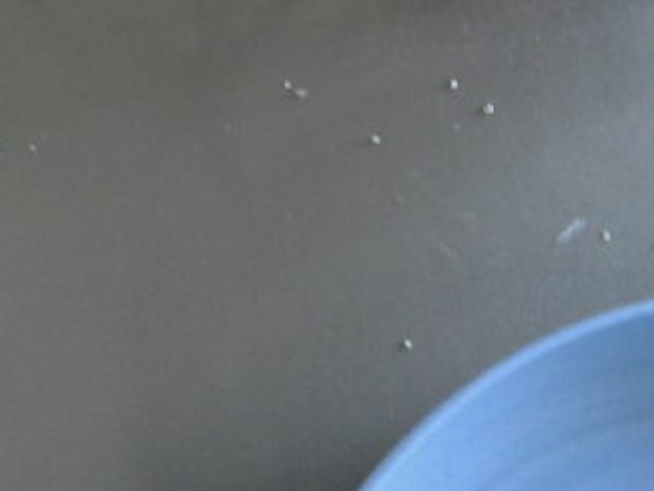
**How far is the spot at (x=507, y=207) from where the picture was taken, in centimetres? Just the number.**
23.3

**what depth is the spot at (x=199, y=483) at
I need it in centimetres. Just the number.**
19.9

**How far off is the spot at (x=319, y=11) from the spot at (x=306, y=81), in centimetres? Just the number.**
1.9

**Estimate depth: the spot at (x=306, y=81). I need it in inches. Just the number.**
9.1

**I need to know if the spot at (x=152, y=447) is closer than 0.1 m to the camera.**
No.

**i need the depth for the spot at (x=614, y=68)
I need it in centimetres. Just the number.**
25.1

